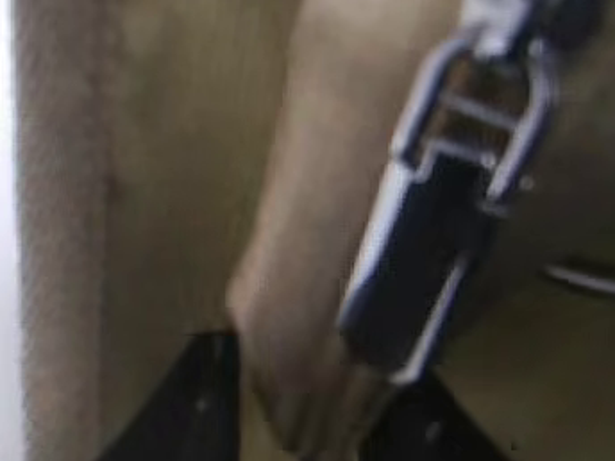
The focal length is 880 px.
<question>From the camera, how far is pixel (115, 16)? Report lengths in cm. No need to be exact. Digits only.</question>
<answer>9</answer>
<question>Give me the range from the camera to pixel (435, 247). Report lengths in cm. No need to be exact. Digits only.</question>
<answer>7</answer>
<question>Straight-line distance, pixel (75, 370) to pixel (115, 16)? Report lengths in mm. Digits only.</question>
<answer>52</answer>
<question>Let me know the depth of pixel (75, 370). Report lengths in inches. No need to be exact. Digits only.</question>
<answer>5</answer>
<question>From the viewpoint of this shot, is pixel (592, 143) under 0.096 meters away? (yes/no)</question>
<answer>Yes</answer>
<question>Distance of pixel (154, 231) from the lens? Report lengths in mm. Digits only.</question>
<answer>106</answer>
